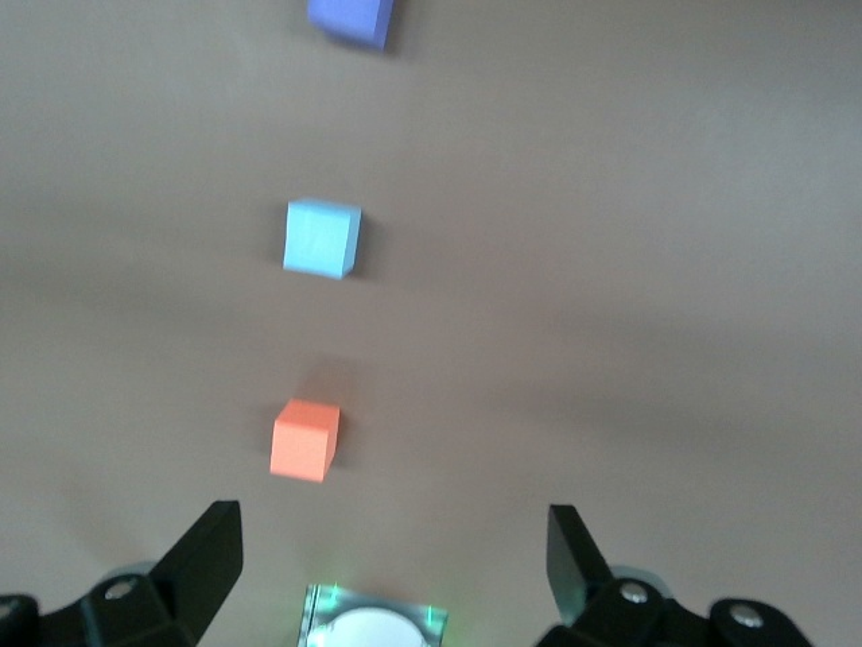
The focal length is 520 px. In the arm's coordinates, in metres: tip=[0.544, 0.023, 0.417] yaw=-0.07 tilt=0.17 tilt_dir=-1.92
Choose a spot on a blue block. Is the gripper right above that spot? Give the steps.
Blue block: pixel (321, 239)
Going straight down, the gripper lands at: (438, 272)
Gap right in the image ≈ -0.111 m
Gap up in the image ≈ 0.044 m
Image right, in the arm's axes = (cos(yaw), sin(yaw)) = (cos(-0.07), sin(-0.07)) = (0.998, -0.070)
Image up, in the arm's axes = (-sin(yaw), cos(yaw)) = (0.070, 0.998)
Move = gap right · image right + gap up · image up = -0.111 · (0.998, -0.070) + 0.044 · (0.070, 0.998) = (-0.108, 0.052) m
New position = tip + move = (0.544, 0.023) + (-0.108, 0.052) = (0.436, 0.075) m
Distance to move = √((-0.108)² + 0.052²) = 0.120 m
Lined up (within 0.02 m)? 0.120 ≥ 0.02, so no
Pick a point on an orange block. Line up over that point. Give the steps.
Orange block: pixel (306, 425)
Going straight down, the gripper lands at: (438, 272)
Gap right in the image ≈ -0.147 m
Gap up in the image ≈ -0.163 m
Image right, in the arm's axes = (cos(yaw), sin(yaw)) = (cos(-0.07), sin(-0.07)) = (0.998, -0.070)
Image up, in the arm's axes = (-sin(yaw), cos(yaw)) = (0.070, 0.998)
Move = gap right · image right + gap up · image up = -0.147 · (0.998, -0.070) + (-0.163) · (0.070, 0.998) = (-0.158, -0.152) m
New position = tip + move = (0.544, 0.023) + (-0.158, -0.152) = (0.386, -0.129) m
Distance to move = √((-0.158)² + (-0.152)²) = 0.219 m
Already lined up (within 0.02 m)? 0.219 ≥ 0.02, so no
